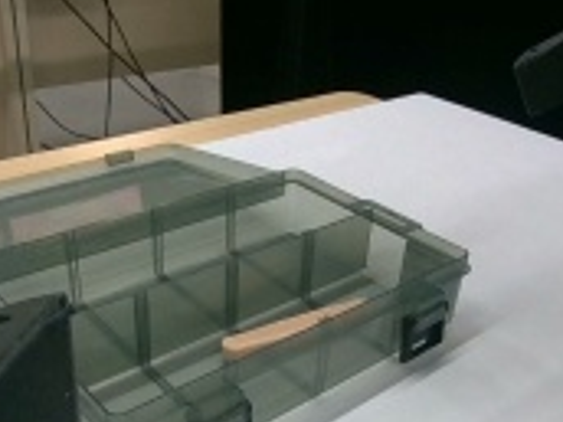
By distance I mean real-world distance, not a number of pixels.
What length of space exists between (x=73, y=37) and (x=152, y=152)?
784 mm

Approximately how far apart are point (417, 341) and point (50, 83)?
104.1 cm

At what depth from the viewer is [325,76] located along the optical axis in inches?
52.44

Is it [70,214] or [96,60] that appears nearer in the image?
[70,214]

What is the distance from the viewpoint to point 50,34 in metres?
1.195

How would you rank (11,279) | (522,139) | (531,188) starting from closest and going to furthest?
(11,279) → (531,188) → (522,139)

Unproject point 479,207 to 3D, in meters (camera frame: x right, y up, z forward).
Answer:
(0.138, 0.002, 0.498)

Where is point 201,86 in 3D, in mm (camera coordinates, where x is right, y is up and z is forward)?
(-196, 300, 1783)

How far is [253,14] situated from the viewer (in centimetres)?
132.4

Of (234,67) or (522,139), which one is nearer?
(522,139)

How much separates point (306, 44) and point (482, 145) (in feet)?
2.350

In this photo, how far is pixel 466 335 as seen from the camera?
352 mm

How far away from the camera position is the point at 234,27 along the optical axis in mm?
1350

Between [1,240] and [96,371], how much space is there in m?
0.132

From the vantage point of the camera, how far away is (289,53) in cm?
131.0

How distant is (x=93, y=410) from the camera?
0.232m

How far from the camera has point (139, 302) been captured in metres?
0.296

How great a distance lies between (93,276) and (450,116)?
17.57 inches

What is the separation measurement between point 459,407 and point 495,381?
0.096 feet

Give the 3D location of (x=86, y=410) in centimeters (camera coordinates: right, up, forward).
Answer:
(-6.6, -6.8, 23.5)

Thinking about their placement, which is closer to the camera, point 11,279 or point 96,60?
point 11,279

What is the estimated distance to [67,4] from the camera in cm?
119.2

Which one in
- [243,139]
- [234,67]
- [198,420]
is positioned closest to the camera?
[198,420]
